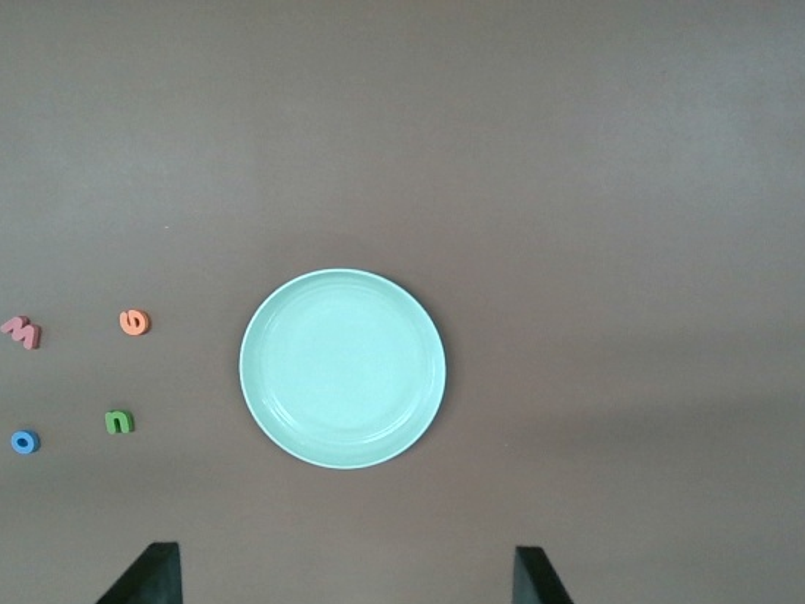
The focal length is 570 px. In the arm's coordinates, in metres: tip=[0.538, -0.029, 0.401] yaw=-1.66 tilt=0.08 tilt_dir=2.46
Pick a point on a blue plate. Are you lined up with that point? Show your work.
Blue plate: at (343, 357)
Where the gripper would land: (393, 339)
Gap right in the picture: about -0.051 m
Gap up in the picture: about -0.018 m
Picture right, in the arm's axes = (cos(yaw), sin(yaw)) = (cos(-1.66), sin(-1.66)) = (-0.089, -0.996)
Picture up, in the arm's axes = (-sin(yaw), cos(yaw)) = (0.996, -0.089)
Move = gap right * picture right + gap up * picture up = -0.051 * (-0.089, -0.996) + (-0.018) * (0.996, -0.089) = (-0.013, 0.052) m
Target = tip + move = (0.538, -0.029) + (-0.013, 0.052) = (0.525, 0.023) m
Distance to move = sqrt((-0.013)^2 + 0.052^2) = 0.054 m
Lined up (within 0.02 m)? 0.054 >= 0.02, so no
